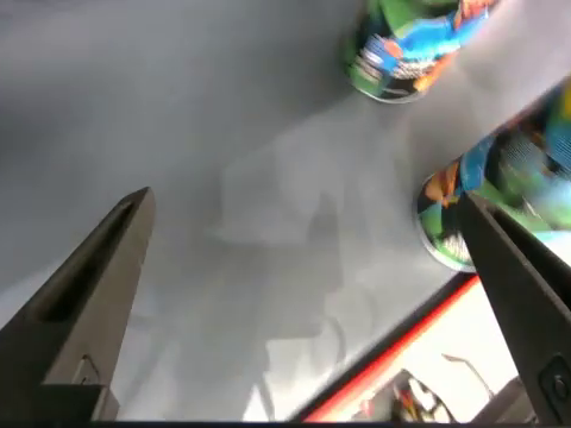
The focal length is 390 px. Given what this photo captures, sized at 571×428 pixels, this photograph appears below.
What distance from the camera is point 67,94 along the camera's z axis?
236 millimetres

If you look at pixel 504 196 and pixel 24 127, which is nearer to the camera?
pixel 504 196

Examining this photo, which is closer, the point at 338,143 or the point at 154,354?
the point at 154,354

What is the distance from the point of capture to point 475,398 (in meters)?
0.230

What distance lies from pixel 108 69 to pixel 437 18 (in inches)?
7.72

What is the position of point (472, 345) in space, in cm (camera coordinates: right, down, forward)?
(11.5, 8.1, 23.8)

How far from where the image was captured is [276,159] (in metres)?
0.245

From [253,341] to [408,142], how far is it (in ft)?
0.542

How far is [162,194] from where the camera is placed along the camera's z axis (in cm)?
22.5

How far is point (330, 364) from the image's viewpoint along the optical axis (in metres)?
0.209

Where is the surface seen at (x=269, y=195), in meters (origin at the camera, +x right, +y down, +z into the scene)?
(-0.010, -0.011, 0.236)

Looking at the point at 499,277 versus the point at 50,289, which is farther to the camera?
the point at 499,277

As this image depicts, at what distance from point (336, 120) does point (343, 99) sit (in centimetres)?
1.9

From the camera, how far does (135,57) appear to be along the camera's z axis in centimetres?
25.2

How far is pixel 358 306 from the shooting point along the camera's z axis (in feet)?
0.728

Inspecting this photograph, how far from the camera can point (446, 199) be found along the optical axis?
0.219 m

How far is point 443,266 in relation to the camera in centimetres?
23.9

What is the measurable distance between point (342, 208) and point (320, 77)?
0.096 meters

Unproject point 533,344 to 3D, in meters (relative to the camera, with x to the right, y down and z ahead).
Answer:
(0.057, 0.030, 0.089)

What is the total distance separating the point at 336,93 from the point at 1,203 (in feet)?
0.702

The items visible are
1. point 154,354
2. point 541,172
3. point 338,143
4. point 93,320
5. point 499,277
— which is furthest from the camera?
point 338,143

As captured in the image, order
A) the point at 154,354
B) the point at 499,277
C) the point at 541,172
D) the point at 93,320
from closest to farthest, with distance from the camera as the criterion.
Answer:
the point at 93,320, the point at 499,277, the point at 541,172, the point at 154,354

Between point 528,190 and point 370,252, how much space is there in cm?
9.2
